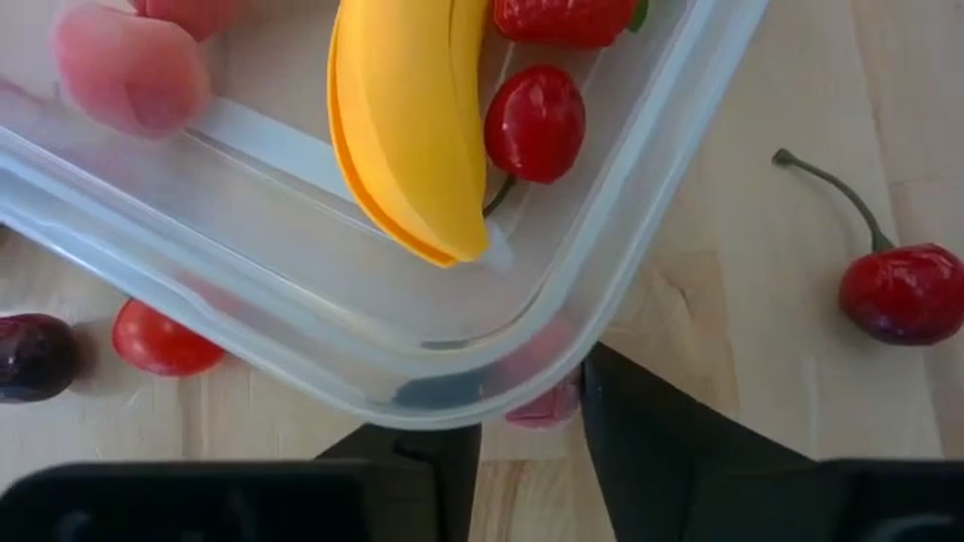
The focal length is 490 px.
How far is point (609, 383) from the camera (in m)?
0.083
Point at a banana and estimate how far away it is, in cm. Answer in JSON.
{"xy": [407, 42], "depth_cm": 10.3}
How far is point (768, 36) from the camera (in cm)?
13.2
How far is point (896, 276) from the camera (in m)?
0.105
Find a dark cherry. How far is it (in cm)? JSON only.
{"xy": [38, 341], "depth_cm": 12.1}
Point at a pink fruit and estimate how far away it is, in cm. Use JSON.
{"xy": [136, 80], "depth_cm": 12.0}
